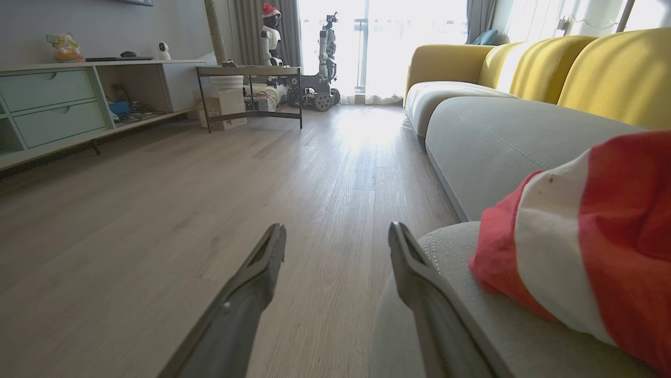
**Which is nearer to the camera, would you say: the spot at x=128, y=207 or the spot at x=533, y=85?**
the spot at x=128, y=207

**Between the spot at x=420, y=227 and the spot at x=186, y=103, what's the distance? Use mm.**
2000 mm

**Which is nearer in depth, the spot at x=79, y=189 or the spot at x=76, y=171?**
the spot at x=79, y=189

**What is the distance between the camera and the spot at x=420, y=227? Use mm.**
908 mm

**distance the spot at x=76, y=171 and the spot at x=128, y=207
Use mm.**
678 mm

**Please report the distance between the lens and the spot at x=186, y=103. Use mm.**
2026 mm

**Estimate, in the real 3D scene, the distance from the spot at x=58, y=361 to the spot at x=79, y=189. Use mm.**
1007 mm

